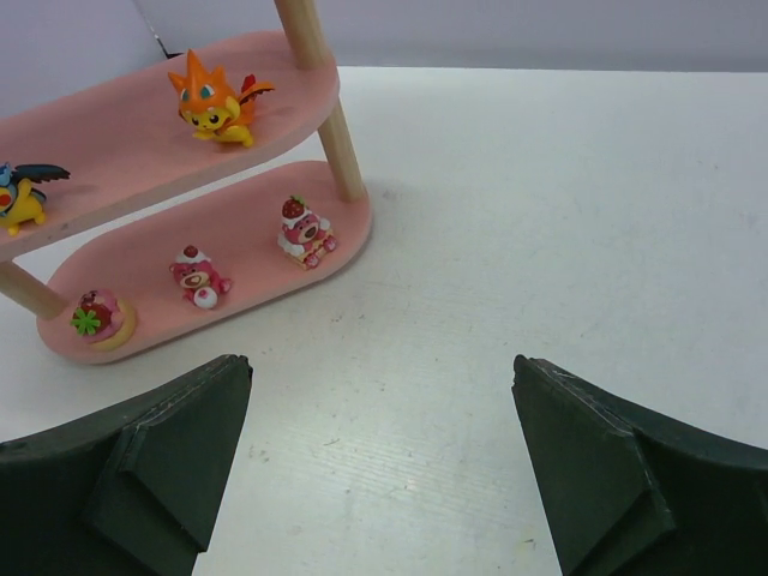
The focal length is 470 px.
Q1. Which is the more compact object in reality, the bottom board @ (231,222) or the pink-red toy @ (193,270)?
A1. The pink-red toy.

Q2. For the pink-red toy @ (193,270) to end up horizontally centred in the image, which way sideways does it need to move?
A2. Right.

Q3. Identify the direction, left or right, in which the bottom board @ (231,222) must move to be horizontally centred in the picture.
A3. Right.

